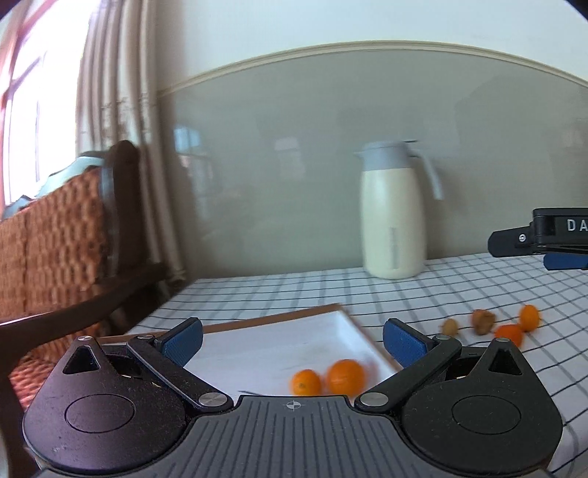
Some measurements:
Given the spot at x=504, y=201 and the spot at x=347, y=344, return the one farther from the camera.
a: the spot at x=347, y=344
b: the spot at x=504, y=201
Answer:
b
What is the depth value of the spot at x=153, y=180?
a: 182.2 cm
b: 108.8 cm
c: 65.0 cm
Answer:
c
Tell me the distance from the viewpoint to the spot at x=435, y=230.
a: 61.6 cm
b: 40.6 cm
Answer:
a
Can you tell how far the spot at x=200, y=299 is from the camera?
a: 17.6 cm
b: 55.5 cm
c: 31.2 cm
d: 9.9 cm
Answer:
b
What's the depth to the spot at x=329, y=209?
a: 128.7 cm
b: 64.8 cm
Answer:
b
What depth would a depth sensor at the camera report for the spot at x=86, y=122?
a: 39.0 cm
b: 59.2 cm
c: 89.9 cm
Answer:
b
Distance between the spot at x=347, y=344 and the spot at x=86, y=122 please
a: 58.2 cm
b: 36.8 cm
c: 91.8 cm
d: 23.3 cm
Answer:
c
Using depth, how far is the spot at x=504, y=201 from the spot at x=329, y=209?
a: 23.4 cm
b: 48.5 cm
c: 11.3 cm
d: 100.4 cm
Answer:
b
